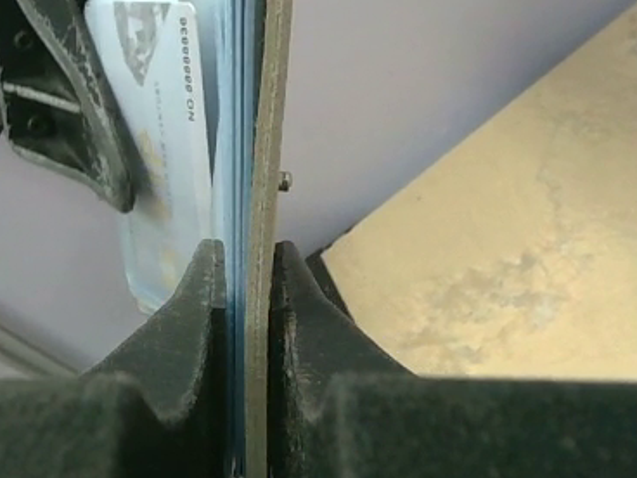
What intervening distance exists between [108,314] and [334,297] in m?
0.28

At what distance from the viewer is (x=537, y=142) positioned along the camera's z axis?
693mm

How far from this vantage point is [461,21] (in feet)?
2.33

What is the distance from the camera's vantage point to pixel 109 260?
760 mm

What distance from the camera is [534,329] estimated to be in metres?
0.58

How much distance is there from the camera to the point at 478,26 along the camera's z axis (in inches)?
28.25

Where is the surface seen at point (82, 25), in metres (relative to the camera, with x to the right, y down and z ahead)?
(-0.071, -0.065, 0.196)

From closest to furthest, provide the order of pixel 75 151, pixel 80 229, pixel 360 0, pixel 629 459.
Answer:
pixel 629 459
pixel 75 151
pixel 360 0
pixel 80 229

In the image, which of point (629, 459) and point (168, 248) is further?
point (168, 248)

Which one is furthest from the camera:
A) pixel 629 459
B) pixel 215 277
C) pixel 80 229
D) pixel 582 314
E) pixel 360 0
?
pixel 80 229

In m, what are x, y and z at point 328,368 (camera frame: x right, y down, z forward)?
(0.001, 0.015, 0.083)

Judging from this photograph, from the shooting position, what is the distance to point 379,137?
0.77 metres

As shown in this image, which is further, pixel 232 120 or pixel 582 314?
pixel 582 314

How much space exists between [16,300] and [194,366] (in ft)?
2.46

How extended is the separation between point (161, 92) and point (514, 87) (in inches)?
26.44

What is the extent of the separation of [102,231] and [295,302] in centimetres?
67.0

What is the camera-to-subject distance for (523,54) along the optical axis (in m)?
0.75

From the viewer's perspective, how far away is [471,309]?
0.63 meters

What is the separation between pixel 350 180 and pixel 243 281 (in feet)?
2.26

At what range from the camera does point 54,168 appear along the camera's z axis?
22.9 cm

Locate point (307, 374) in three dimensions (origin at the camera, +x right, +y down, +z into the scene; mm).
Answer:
(-1, 15, 78)

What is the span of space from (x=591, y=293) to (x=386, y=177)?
28.9 cm
